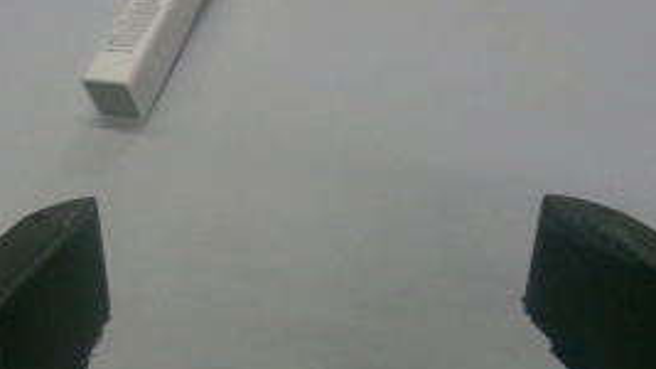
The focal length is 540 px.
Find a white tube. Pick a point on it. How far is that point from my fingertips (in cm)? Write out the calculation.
Where the fingertips would meet: pixel (321, 259), depth ≈ 11.2 cm
White tube: pixel (153, 28), depth ≈ 19.3 cm
Forward = object depth - fingertip depth = 19.3 - 11.2 = 8.1 cm
Right of the fingertips ≈ -5.4 cm
Down from the fingertips ≈ -7.9 cm
Total distance = √(forward² + right² + down²) = √(8.1² + (-5.4)² + (-7.9)²) = 12.5 cm
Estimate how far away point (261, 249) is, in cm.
16.1
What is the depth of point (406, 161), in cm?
17.5
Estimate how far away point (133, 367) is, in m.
0.144
